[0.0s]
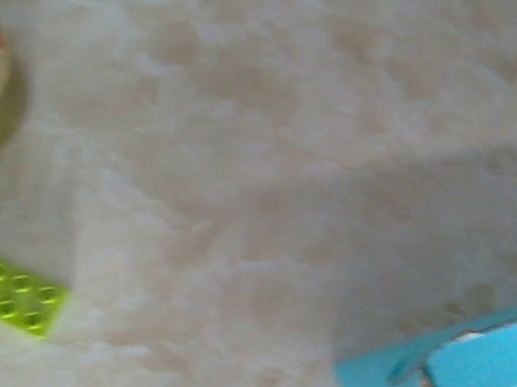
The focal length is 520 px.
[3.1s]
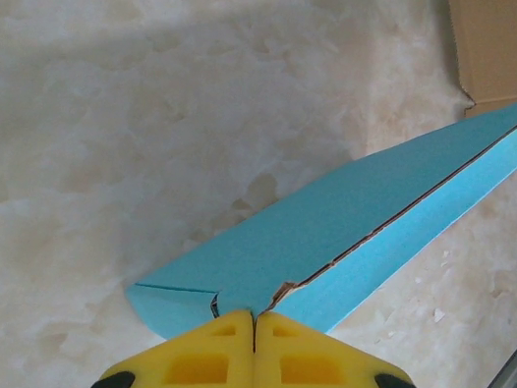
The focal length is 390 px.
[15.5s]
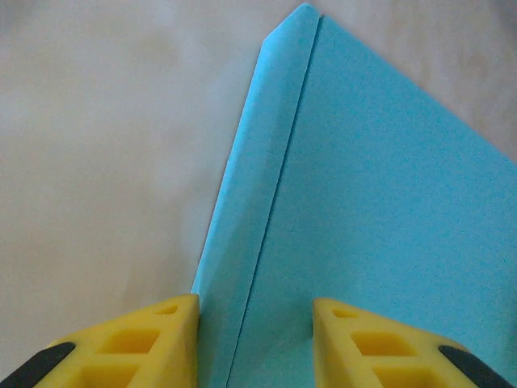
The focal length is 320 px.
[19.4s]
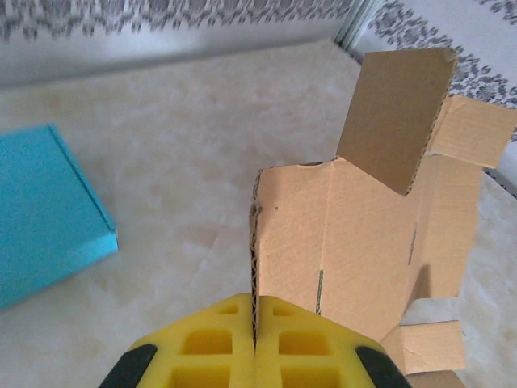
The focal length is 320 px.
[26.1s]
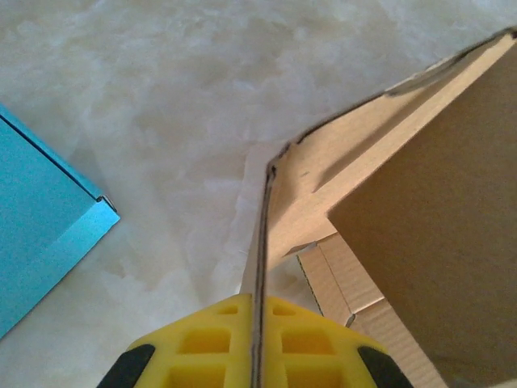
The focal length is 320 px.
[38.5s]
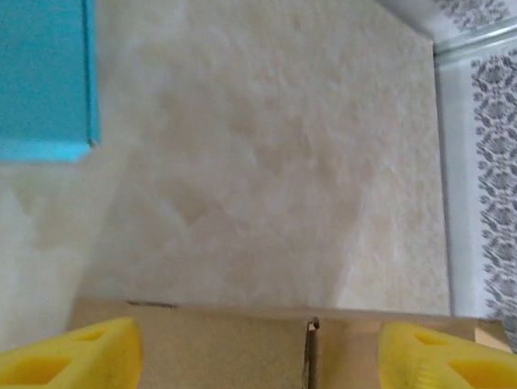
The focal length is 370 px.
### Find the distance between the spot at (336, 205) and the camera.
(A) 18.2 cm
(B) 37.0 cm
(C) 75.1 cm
B

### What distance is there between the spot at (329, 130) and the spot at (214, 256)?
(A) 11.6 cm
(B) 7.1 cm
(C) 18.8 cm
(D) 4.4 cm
C

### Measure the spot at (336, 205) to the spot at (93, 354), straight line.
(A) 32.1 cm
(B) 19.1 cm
A

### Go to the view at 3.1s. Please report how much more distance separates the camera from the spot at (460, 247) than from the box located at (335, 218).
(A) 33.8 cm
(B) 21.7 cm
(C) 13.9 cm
B

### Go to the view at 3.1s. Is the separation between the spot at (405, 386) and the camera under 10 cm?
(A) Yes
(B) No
A

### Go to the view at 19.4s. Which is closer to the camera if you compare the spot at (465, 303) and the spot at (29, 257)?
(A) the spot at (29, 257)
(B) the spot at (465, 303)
A

